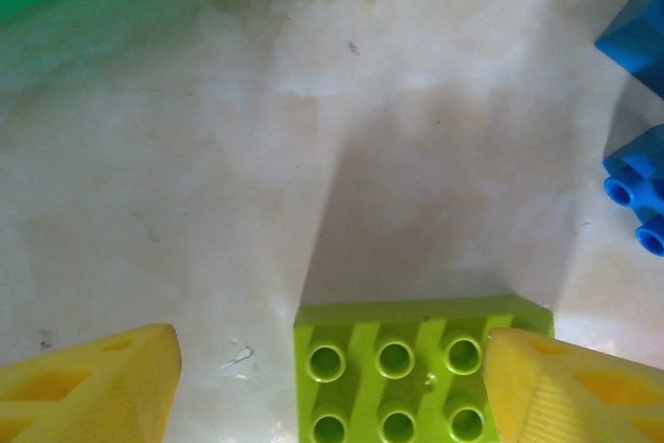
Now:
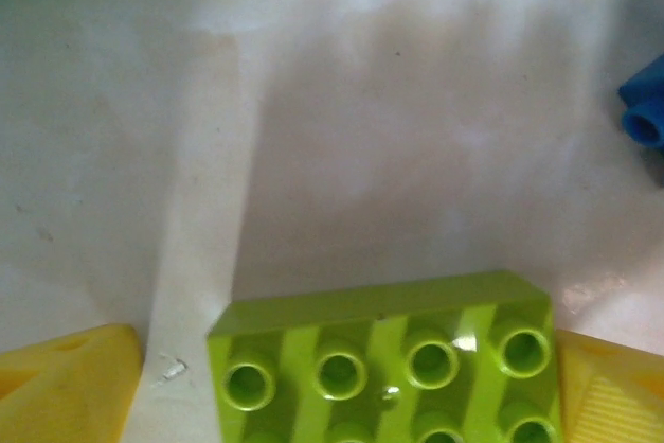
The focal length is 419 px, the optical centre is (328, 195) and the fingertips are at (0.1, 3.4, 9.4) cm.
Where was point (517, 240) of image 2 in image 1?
[521, 270]
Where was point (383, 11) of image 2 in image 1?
[430, 90]
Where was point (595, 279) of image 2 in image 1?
[580, 305]
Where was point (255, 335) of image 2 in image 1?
[332, 326]
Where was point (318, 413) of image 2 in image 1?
[374, 390]
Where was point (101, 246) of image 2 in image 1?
[197, 249]
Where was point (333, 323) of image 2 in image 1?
[390, 321]
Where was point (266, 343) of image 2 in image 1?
[338, 333]
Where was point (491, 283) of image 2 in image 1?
[507, 301]
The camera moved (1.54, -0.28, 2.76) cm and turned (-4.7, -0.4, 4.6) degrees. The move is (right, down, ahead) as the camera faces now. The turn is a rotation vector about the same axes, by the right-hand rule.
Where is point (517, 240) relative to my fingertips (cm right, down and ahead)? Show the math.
In image 1: (521, 270)
Lens distortion: small
Without the rotation = (521, 270) rotated by (4.7, 0.4, -4.6) degrees = (527, 220)
Parallax in y = 220 - 240 = -20 px
Pixels from centre = 220 - 195 = 25 px
Depth = (focal length · move down - pixels from centre · move ahead) / parallax = (419 · (-0.28) - 25 · 2.76) / (-20) = (-117.32 - 69) / (-20) = -186.32 / (-20) = 9.3 cm
Right of the camera = (x - centre x) · depth / focal length = (517 - 328) · 9.3 / 419 = 4.2 cm
Down from the camera = (y - centre y) · depth / focal length = (240 - 195) · 9.3 / 419 = 1.0 cm
Offset = (right, down, depth) - fingertips = (4.2, 1.0, 9.3) - (0.1, 3.4, 9.4) = (4.1, -2.4, -0.1) cm
Between the fingers? no
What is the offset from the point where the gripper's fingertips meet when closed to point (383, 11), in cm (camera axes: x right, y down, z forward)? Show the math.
In image 1: (430, 90)
Lens distortion: small
Without the rotation = (430, 90) rotated by (4.7, 0.4, -4.6) degrees = (425, 44)
Parallax in x = 425 - 383 = 42 px
Pixels from centre = 425 - 328 = 97 px
Depth = (focal length · move right - pixels from centre · move ahead) / parallax = (419 · 1.54 - 97 · 2.76) / 42 = (645.26 - 267.72) / 42 = 377.54 / 42 = 9.0 cm
Right of the camera = (x - centre x) · depth / focal length = (383 - 328) · 9.0 / 419 = 1.2 cm
Down from the camera = (y - centre y) · depth / focal length = (11 - 195) · 9.0 / 419 = -4.0 cm
Offset = (right, down, depth) - fingertips = (1.2, -4.0, 9.0) - (0.1, 3.4, 9.4) = (1.1, -7.4, -0.4) cm
Between the fingers? no
